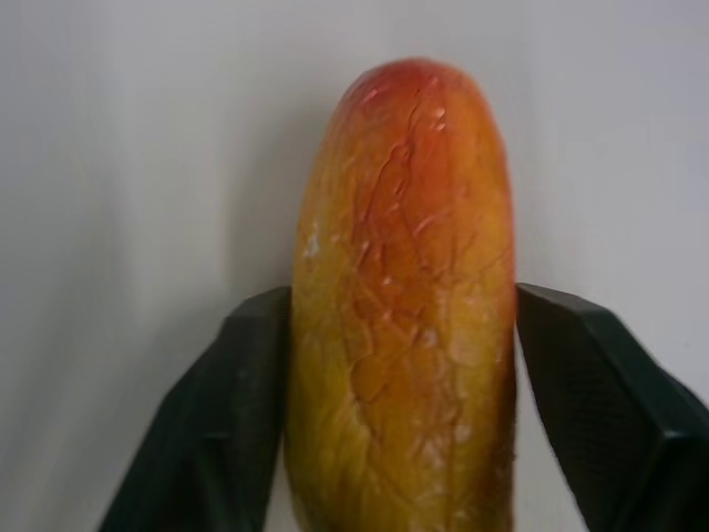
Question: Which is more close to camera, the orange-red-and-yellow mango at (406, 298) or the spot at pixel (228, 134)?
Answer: the orange-red-and-yellow mango at (406, 298)

